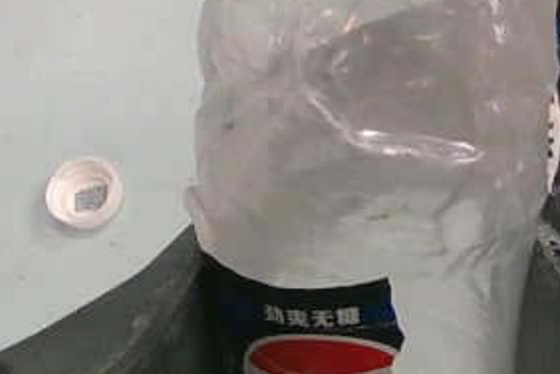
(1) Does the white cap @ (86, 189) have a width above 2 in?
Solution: no
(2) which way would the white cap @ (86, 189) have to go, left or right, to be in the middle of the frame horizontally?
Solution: right
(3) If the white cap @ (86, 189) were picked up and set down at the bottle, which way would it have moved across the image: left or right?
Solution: right
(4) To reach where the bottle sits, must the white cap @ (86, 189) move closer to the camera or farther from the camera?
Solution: closer
